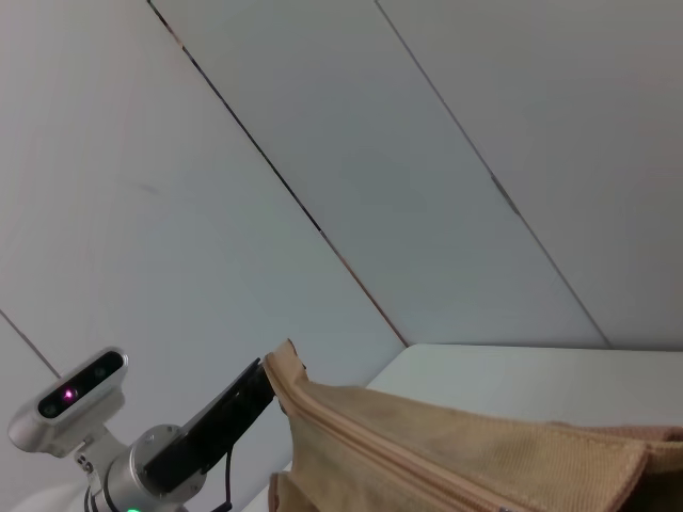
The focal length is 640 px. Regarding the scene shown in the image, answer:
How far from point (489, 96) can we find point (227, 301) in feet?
1.642

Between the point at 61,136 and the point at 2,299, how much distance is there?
0.224m

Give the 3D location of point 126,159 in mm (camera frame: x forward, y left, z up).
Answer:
(893, 305, 135)

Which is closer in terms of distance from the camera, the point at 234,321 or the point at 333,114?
the point at 333,114

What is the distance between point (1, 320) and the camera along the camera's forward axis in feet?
2.651

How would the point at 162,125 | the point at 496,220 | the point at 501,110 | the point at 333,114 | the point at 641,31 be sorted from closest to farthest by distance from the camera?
the point at 641,31
the point at 501,110
the point at 496,220
the point at 333,114
the point at 162,125

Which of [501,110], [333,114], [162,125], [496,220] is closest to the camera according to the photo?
[501,110]

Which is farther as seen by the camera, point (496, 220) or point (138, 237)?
point (138, 237)

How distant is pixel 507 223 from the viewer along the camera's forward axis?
676 millimetres

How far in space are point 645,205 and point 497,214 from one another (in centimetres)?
17.0

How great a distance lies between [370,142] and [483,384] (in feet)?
1.033

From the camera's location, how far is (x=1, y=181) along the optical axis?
0.826 m

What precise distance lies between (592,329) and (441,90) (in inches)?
11.48

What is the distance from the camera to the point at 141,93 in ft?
2.988

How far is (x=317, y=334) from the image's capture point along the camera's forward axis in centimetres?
97.8

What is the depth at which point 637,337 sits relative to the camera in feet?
2.072

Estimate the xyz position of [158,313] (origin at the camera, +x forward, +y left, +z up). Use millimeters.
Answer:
(888, 261, -76)

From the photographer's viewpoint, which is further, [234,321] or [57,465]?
[234,321]

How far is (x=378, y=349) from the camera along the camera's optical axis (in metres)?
1.013

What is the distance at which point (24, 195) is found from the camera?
0.835m

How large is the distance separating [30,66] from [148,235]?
0.866 feet

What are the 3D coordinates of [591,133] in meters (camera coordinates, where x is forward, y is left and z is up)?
(0.529, -0.197, 0.101)

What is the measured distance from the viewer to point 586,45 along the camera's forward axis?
48.4 cm
